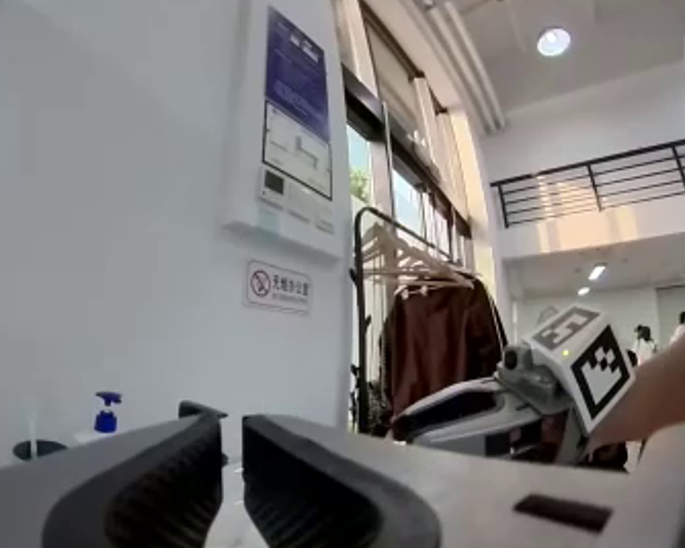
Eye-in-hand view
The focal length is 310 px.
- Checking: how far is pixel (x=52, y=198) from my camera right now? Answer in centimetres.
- 35cm
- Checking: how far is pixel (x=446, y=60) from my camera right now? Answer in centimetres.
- 413cm
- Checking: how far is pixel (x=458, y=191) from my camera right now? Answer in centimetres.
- 461cm
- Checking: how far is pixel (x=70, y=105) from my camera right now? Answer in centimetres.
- 37cm
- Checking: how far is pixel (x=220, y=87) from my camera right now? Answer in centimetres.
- 70cm
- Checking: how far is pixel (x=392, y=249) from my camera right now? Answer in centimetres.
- 123cm
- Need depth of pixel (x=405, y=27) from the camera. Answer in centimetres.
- 342cm
